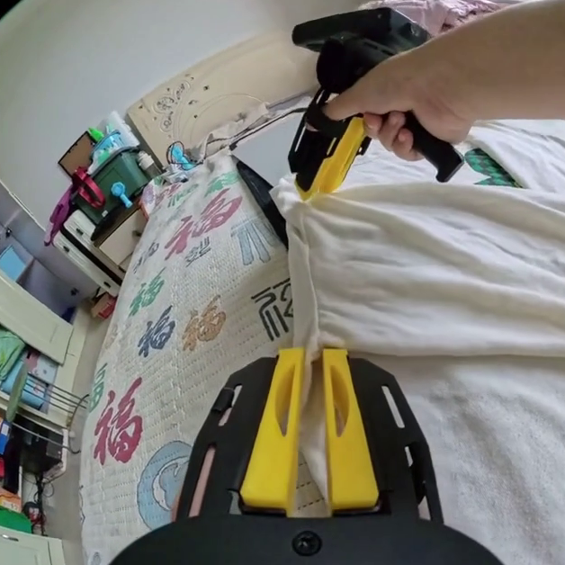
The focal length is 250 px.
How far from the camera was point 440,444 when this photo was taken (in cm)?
13.3

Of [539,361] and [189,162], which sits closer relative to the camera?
[539,361]

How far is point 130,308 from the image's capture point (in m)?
0.60

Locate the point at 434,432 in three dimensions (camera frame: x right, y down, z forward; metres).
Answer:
(0.112, 0.106, 0.142)

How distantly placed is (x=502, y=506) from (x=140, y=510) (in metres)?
0.39

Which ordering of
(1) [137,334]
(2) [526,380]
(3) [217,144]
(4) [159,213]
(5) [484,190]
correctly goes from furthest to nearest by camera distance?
1. (3) [217,144]
2. (4) [159,213]
3. (1) [137,334]
4. (5) [484,190]
5. (2) [526,380]

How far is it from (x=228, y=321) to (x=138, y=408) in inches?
8.06

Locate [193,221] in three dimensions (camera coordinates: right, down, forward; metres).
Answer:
(-0.272, -0.194, 0.771)

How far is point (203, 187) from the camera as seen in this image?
3.348ft

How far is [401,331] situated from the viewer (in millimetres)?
198

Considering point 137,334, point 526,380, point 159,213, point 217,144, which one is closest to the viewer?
point 526,380

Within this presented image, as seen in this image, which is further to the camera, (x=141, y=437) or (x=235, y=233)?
(x=235, y=233)

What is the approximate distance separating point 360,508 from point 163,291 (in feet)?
1.88

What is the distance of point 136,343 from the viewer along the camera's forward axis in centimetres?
46.1

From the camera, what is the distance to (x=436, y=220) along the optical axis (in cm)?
26.7

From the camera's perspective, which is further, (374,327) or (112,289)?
(112,289)

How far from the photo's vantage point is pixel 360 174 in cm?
44.3

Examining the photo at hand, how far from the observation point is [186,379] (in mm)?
316

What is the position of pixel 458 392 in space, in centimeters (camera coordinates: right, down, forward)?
(13.4, 7.8, 15.0)

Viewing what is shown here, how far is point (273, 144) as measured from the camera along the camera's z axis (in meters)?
0.95

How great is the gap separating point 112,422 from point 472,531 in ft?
1.66

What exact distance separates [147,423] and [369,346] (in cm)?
32.4

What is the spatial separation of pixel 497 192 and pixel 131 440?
601 mm
